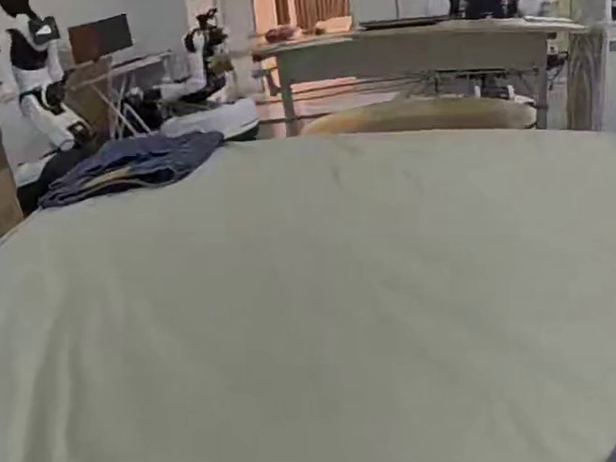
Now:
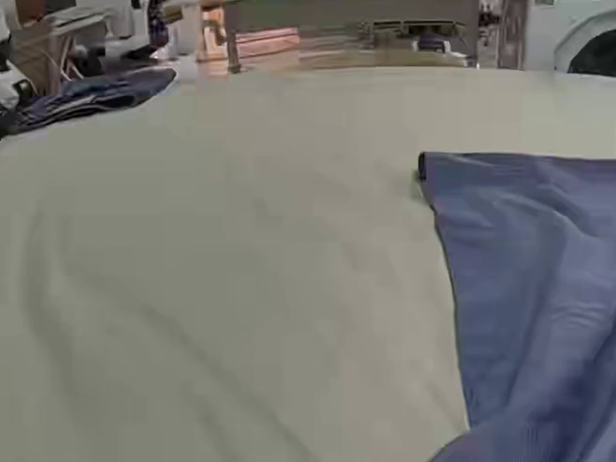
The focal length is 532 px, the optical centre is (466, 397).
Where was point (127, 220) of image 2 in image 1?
[150, 380]
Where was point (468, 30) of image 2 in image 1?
[535, 75]
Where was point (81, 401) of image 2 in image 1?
out of view
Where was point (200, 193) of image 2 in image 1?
[241, 341]
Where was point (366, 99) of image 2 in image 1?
[440, 182]
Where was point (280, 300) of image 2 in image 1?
out of view
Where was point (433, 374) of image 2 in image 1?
out of view
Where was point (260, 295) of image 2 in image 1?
out of view
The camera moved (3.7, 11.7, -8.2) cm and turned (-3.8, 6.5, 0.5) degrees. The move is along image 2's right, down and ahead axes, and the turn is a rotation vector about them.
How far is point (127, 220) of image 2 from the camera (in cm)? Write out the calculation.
Match in image 1: (150, 380)
Lens distortion: too large to triangulate
Estimated depth ≈ 36.6 cm
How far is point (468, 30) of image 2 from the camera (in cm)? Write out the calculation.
Match in image 1: (535, 75)
Lens distortion: too large to triangulate
Estimated depth ≈ 136.6 cm
